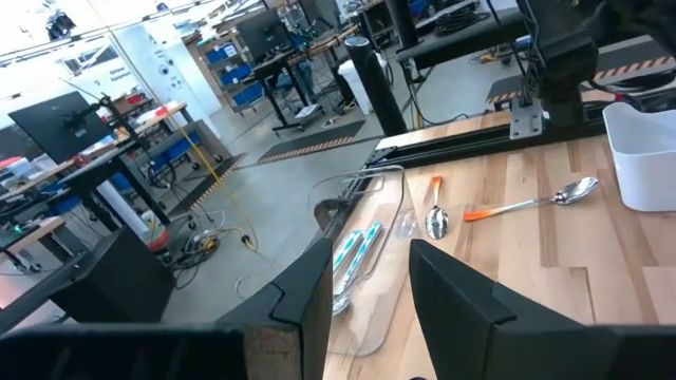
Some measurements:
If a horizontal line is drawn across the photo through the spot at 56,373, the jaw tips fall above it.
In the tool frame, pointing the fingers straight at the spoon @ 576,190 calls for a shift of 29.5 centimetres right and 9.2 centimetres down.
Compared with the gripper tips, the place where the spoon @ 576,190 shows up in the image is higher.
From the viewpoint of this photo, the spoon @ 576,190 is 44.1 centimetres away.
